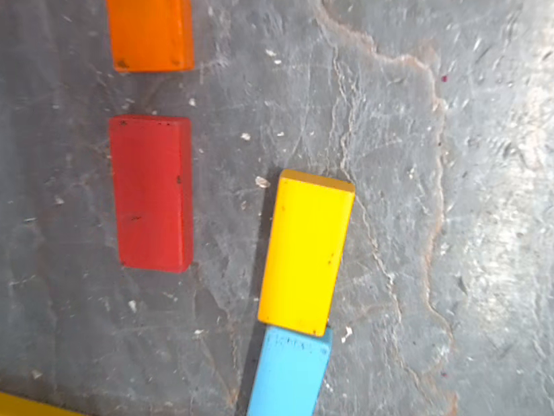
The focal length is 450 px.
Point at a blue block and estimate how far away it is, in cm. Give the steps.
Pixel: (295, 355)
Opposite edges: (250, 399), (312, 415)
Span in the image = sqrt((312 - 250)**2 + (415 - 399)**2) = 64 px
True span ~ 2.9 cm
Depth = focal length * true span / span in the image = 450 * 2.9 / 64 = 20.4 cm
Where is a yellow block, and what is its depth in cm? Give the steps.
Pixel: (313, 200)
Opposite edges: (286, 328), (319, 176)
Span in the image = sqrt((319 - 286)**2 + (328 - 176)**2) = 156 px
True span ~ 6.1 cm
Depth = focal length * true span / span in the image = 450 * 6.1 / 156 = 17.6 cm
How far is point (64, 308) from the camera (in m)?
0.23
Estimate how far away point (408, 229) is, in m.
0.18
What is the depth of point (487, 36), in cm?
15.7
